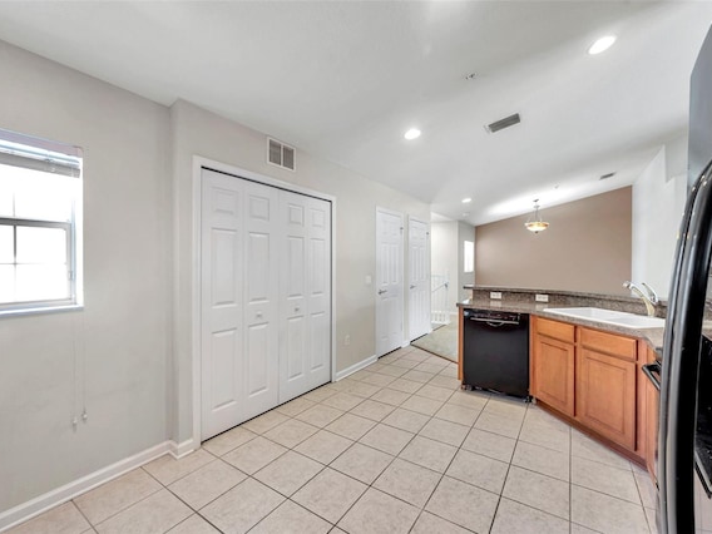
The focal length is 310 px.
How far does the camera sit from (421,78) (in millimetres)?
2103

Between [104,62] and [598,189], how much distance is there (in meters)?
8.09

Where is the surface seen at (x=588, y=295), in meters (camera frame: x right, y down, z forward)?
(2.26, 0.27, 2.88)

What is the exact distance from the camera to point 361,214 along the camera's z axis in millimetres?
3987

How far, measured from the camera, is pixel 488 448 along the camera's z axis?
2230 millimetres

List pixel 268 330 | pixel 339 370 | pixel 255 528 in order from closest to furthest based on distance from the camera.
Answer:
1. pixel 255 528
2. pixel 268 330
3. pixel 339 370

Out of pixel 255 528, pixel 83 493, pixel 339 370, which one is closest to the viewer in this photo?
pixel 255 528

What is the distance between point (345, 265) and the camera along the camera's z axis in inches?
148

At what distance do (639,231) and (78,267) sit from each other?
25.8 ft

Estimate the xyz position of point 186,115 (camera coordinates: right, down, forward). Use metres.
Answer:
(-1.22, -1.09, 2.29)

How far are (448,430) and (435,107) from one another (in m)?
2.66

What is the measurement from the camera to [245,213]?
2.68 meters

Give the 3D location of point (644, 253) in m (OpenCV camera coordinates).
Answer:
(4.96, -0.23, 5.05)

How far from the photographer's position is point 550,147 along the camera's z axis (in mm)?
3642

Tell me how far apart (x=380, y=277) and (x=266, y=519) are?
119 inches

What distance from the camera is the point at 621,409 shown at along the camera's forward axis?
82.0 inches

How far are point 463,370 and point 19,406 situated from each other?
3.34 metres

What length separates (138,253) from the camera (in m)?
2.17

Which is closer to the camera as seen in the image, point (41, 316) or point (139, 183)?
point (41, 316)

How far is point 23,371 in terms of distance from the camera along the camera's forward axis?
69.3 inches

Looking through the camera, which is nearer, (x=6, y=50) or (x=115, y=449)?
(x=6, y=50)

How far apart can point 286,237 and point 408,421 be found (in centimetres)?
201

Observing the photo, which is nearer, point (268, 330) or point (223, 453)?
point (223, 453)
